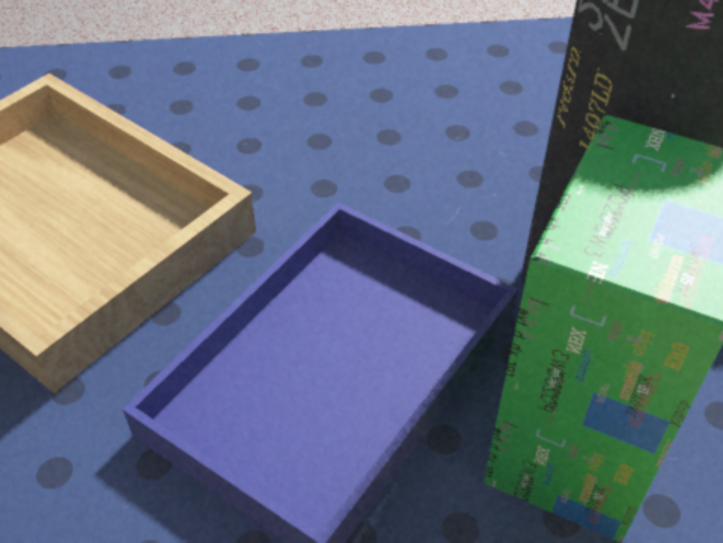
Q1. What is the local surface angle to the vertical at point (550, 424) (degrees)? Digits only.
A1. 0

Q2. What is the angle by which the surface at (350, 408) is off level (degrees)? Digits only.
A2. 0

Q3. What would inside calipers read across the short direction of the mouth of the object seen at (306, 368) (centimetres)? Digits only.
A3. 6.9

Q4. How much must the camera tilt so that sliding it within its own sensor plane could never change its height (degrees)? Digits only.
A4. 42

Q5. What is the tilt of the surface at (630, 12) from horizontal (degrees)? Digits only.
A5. 90

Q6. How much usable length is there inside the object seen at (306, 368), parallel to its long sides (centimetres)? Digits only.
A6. 10.4

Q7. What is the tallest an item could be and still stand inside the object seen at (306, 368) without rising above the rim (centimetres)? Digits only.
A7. 1.2

